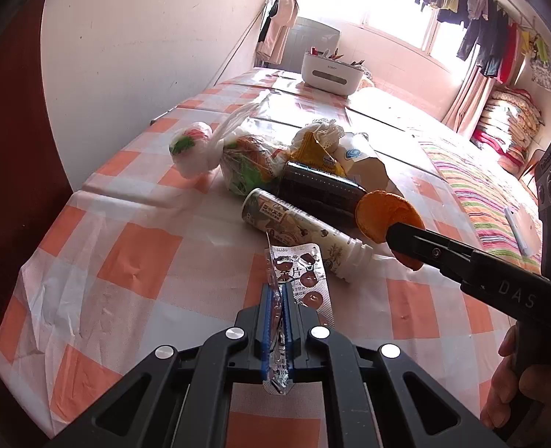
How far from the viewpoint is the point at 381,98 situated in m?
0.999

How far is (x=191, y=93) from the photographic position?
703mm

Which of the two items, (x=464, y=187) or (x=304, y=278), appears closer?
(x=304, y=278)

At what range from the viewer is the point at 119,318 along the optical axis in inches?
4.38

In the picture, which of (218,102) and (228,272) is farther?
(218,102)

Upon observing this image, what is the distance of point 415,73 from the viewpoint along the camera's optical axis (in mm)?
1813

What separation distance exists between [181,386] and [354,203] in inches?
6.99

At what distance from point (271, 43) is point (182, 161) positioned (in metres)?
1.597

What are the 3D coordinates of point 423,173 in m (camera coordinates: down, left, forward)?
(-0.101, -0.285, 0.363)

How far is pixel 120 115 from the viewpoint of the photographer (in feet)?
1.329

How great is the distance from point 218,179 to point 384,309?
0.638 ft

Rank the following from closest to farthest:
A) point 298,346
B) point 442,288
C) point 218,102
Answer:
point 298,346, point 442,288, point 218,102

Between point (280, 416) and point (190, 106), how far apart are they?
459 mm

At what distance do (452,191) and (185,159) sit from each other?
0.463 m

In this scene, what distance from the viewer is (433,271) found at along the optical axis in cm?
19.2

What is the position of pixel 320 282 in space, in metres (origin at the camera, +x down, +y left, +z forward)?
(0.035, -0.026, 0.129)

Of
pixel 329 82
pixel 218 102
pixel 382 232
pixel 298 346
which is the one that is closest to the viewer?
pixel 298 346

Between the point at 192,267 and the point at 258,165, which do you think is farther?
the point at 258,165

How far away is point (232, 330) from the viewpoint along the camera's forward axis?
0.079m

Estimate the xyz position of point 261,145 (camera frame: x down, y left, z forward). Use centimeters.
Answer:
(-7.0, 1.3, 19.5)

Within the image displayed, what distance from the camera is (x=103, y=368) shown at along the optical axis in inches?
3.37

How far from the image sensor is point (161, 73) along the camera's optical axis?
1.580 ft

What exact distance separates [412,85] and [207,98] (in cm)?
269.3
